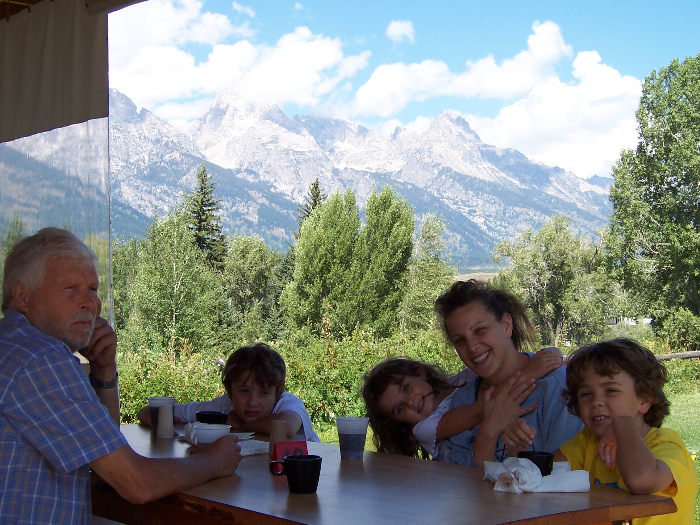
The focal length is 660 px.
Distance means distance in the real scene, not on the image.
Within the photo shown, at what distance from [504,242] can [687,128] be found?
496 inches

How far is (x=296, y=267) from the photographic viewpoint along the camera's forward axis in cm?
2793

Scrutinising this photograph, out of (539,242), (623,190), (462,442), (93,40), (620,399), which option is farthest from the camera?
(539,242)

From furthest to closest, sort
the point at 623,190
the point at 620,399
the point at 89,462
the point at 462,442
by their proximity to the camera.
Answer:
1. the point at 623,190
2. the point at 462,442
3. the point at 620,399
4. the point at 89,462

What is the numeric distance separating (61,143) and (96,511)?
6.90ft

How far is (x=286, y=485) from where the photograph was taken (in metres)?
1.43

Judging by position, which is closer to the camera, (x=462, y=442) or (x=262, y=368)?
(x=462, y=442)

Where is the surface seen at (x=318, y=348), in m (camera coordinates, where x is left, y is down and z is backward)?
(0.33, 0.90, -6.90)

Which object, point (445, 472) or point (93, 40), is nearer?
point (445, 472)

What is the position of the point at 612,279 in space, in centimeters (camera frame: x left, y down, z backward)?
(-976, 64, -2442)

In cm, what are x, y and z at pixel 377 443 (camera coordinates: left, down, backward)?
(-9, 60, -219)

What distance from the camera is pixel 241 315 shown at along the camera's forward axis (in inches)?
1655

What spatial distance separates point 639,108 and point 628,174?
8.41 feet

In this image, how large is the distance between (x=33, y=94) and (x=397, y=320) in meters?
25.6

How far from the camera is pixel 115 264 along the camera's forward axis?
22.5 m

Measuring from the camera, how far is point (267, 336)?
127 feet

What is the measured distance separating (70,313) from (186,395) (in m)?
4.85

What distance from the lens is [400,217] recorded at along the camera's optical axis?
2791cm

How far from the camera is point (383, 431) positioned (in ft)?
7.08

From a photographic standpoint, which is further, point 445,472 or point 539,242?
point 539,242

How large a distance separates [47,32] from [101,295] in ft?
4.31

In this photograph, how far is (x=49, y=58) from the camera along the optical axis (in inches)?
126

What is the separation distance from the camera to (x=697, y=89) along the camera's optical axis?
24.0 m
